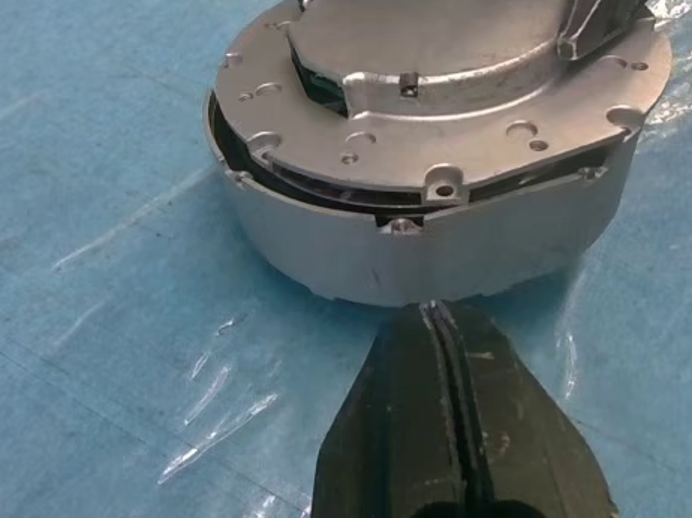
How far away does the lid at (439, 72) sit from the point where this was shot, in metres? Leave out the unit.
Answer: 0.104
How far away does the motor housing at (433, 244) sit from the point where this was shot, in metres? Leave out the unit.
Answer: 0.105
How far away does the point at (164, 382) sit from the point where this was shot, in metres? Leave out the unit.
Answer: 0.122
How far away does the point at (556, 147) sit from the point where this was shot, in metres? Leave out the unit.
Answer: 0.098
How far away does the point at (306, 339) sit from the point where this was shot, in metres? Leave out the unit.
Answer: 0.129
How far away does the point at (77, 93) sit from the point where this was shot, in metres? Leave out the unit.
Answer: 0.178
